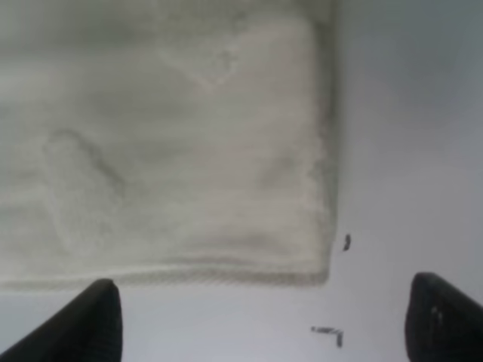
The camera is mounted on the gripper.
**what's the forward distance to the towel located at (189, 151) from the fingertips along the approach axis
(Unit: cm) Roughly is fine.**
4

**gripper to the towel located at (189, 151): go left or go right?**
left

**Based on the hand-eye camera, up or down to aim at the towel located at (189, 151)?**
up

